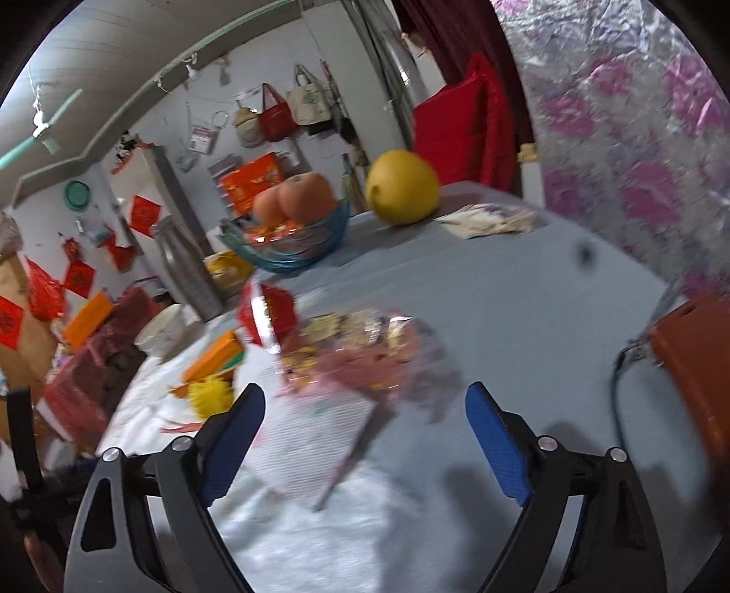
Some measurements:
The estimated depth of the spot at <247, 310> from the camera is 0.3 meters.
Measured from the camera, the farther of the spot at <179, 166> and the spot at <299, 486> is the spot at <179, 166>.
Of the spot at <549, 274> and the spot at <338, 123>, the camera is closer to the spot at <549, 274>.
